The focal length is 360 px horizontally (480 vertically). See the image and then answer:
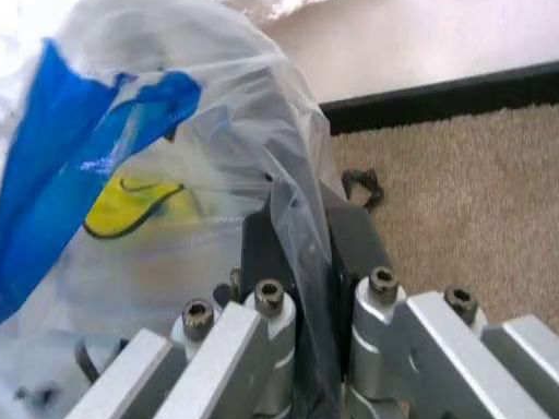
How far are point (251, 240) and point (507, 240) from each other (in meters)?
0.412

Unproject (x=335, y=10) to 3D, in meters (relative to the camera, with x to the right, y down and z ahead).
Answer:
(0.069, -0.186, 0.441)

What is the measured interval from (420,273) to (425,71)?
0.201 meters

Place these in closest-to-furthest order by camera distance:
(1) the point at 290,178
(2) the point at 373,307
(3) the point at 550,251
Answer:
(2) the point at 373,307, (1) the point at 290,178, (3) the point at 550,251

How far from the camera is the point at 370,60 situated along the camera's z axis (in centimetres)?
48.3

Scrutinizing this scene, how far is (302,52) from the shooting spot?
1.606ft

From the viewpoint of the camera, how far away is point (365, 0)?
16.81 inches

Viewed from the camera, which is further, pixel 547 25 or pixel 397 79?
pixel 397 79

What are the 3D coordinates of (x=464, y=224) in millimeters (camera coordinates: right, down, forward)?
(225, 13, 446)

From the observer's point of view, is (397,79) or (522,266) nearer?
(522,266)

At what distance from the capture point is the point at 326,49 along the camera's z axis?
0.482 metres

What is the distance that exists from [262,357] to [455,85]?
491mm

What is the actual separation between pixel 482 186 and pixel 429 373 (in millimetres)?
447

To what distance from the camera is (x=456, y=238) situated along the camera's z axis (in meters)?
0.443

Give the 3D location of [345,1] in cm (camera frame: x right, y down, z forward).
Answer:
(7.9, -18.9, 43.1)

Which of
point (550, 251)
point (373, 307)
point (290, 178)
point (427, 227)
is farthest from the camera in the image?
point (427, 227)

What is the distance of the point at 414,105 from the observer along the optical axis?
513 millimetres

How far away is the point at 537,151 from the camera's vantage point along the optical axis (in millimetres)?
451

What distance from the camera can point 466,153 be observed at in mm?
485

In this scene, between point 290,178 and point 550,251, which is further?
point 550,251

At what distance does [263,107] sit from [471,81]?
0.455 meters

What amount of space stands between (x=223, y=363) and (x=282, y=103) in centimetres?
6.6

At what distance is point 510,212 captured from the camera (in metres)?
0.432
